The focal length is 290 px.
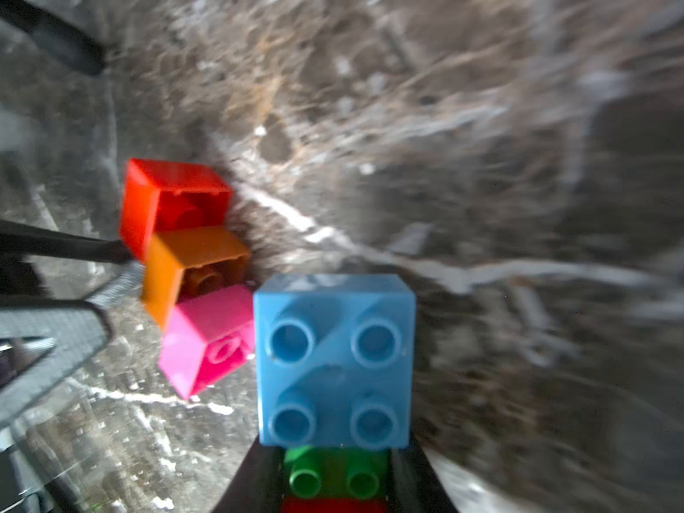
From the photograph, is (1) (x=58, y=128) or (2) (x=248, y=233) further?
(1) (x=58, y=128)

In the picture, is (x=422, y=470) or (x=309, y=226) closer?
(x=422, y=470)

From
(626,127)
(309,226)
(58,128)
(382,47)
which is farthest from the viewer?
(58,128)

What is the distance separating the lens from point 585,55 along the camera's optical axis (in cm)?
6.5

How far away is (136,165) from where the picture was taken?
0.099m

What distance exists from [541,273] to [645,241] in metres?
0.019

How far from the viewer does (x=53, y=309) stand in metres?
0.086

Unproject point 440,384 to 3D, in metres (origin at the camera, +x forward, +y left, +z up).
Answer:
(0.091, -0.031, -0.038)

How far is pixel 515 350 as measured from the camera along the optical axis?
80 mm

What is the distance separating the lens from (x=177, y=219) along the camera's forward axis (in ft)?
0.348

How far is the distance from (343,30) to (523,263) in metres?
0.081

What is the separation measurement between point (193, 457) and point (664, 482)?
0.212 m

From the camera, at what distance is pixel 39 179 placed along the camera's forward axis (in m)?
0.221

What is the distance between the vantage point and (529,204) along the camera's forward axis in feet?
0.241

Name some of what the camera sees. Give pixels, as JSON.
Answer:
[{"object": "blue brick", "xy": [335, 359]}]

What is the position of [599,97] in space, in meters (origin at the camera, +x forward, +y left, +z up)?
(0.065, -0.055, 0.032)

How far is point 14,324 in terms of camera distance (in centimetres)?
8.2

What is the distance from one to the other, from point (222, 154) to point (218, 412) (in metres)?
0.126
